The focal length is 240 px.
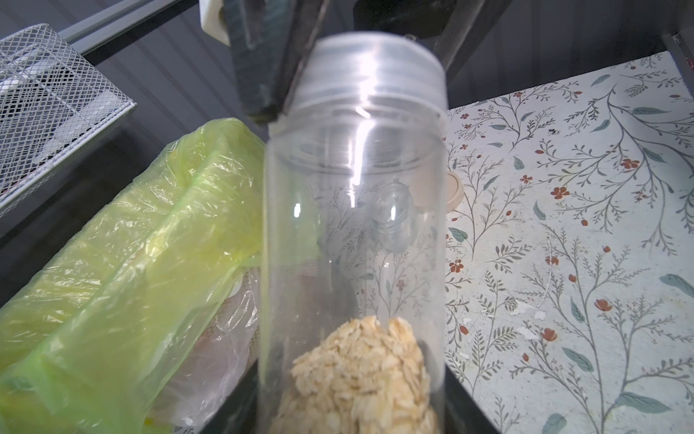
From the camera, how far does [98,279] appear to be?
0.276 m

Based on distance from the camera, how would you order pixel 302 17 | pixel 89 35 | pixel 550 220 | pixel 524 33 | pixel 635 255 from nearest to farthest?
pixel 302 17, pixel 635 255, pixel 550 220, pixel 89 35, pixel 524 33

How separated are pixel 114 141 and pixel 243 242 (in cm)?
44.1

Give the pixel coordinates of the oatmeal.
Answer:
[361, 375]

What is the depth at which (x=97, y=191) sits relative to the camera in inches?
16.32

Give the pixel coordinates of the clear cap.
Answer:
(375, 72)

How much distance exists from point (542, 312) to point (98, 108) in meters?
0.598

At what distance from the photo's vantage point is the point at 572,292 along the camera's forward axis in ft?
0.852

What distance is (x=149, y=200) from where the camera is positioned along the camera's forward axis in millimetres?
319

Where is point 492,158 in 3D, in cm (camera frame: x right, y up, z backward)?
(25.0, 9.2, -41.7)

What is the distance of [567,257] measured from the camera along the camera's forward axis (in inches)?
11.04

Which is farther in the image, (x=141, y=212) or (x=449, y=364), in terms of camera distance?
(x=141, y=212)

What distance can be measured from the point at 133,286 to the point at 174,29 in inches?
23.09

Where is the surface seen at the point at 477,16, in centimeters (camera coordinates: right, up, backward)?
(4.3, 6.1, -7.9)

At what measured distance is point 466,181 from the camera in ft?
1.365

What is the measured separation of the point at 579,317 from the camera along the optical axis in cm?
24.6

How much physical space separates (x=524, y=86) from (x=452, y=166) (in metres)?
0.249

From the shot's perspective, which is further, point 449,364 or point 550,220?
point 550,220

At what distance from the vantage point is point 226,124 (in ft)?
0.729
